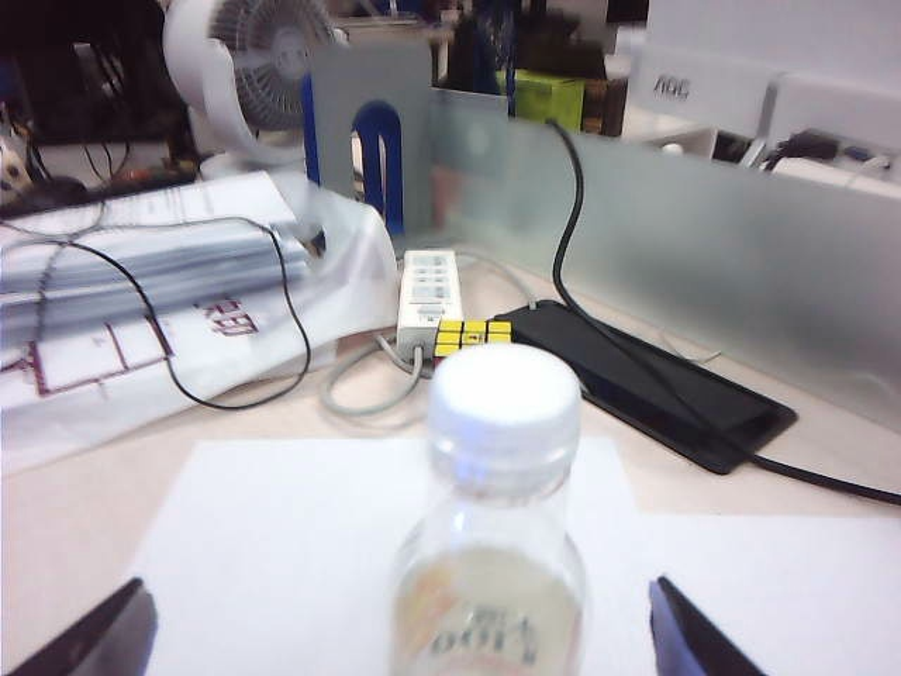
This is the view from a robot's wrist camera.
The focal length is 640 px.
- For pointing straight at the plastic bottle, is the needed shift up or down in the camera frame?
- Down.
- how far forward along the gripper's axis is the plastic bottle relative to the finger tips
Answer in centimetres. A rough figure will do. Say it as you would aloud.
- Five centimetres.
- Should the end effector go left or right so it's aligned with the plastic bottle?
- Right.
